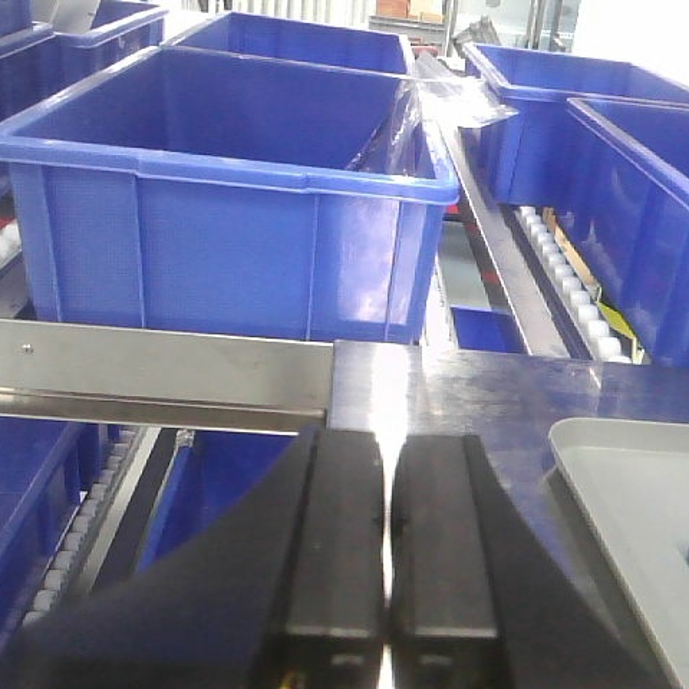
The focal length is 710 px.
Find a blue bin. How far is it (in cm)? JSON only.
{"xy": [188, 197], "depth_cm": 53.2}
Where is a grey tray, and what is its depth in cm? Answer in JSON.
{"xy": [639, 477], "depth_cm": 41.2}
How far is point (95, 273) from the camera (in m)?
0.564
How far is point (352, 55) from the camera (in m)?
1.338
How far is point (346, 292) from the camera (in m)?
0.584
